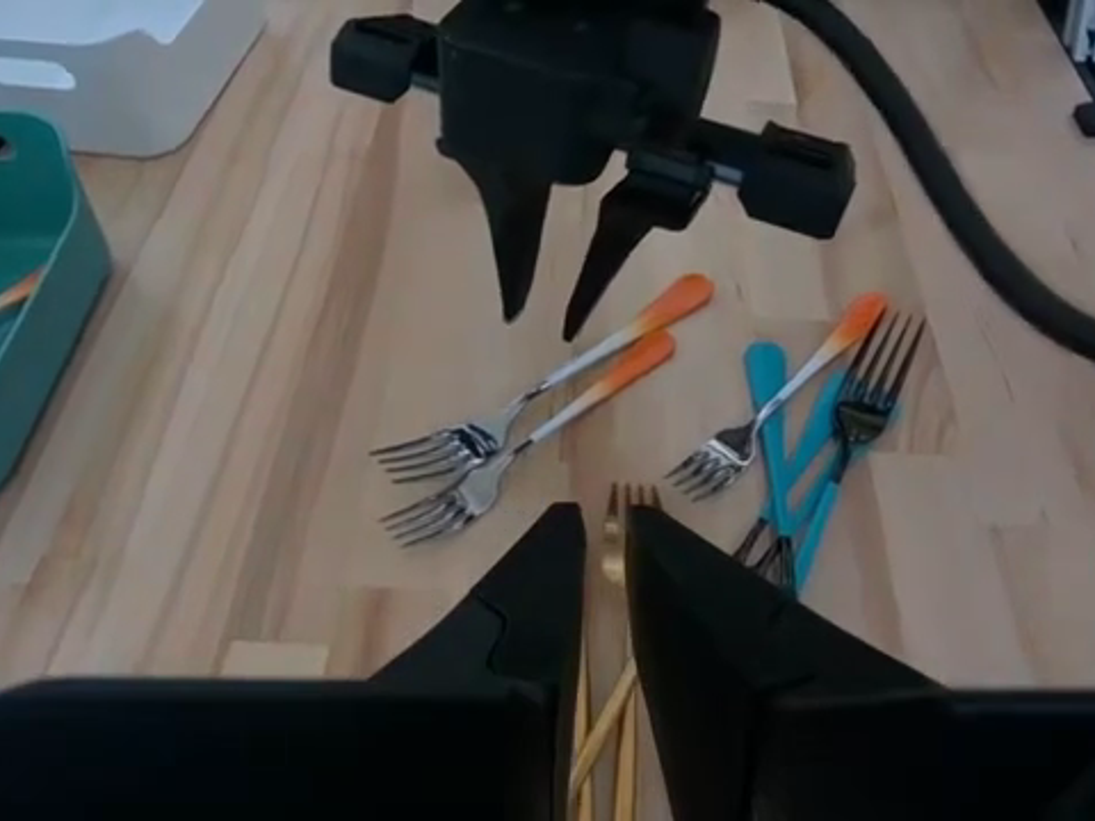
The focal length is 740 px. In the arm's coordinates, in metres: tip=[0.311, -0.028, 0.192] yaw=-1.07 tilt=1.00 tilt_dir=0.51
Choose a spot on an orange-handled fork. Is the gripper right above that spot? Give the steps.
Orange-handled fork: pixel (461, 445)
Going straight down, the gripper lands at: (583, 802)
Offset right in the image ≈ -0.053 m
Offset up in the image ≈ 0.151 m
Image right, in the arm's axes = (cos(yaw), sin(yaw)) = (cos(-1.07), sin(-1.07)) = (0.480, -0.877)
Image up, in the arm's axes = (-sin(yaw), cos(yaw)) = (0.877, 0.480)
Move = offset right · image right + offset up · image up = -0.053 · (0.480, -0.877) + 0.151 · (0.877, 0.480) = (0.107, 0.119) m
New position = tip + move = (0.311, -0.028) + (0.107, 0.119) = (0.418, 0.091) m
Length of the move = √(0.107² + 0.119²) = 0.160 m
Lined up (within 0.02 m)? 0.160 ≥ 0.02, so no
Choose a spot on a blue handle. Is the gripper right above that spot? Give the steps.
Blue handle: pixel (765, 361)
Going straight down, the gripper lands at: (583, 802)
Offset right in the image ≈ 0.097 m
Offset up in the image ≈ 0.196 m
Image right, in the arm's axes = (cos(yaw), sin(yaw)) = (cos(-1.07), sin(-1.07)) = (0.480, -0.877)
Image up, in the arm's axes = (-sin(yaw), cos(yaw)) = (0.877, 0.480)
Move = offset right · image right + offset up · image up = 0.097 · (0.480, -0.877) + 0.196 · (0.877, 0.480) = (0.218, 0.009) m
New position = tip + move = (0.311, -0.028) + (0.218, 0.009) = (0.529, -0.019) m
Length of the move = √(0.218² + 0.009²) = 0.218 m
Lined up (within 0.02 m)? 0.218 ≥ 0.02, so no
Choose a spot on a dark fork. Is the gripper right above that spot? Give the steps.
Dark fork: pixel (872, 386)
Going straight down, the gripper lands at: (583, 802)
Offset right in the image ≈ 0.147 m
Offset up in the image ≈ 0.181 m
Image right, in the arm's axes = (cos(yaw), sin(yaw)) = (cos(-1.07), sin(-1.07)) = (0.480, -0.877)
Image up, in the arm's axes = (-sin(yaw), cos(yaw)) = (0.877, 0.480)
Move = offset right · image right + offset up · image up = 0.147 · (0.480, -0.877) + 0.181 · (0.877, 0.480) = (0.229, -0.042) m
New position = tip + move = (0.311, -0.028) + (0.229, -0.042) = (0.540, -0.070) m
Length of the move = √(0.229² + (-0.042)²) = 0.233 m
Lined up (within 0.02 m)? 0.233 ≥ 0.02, so no
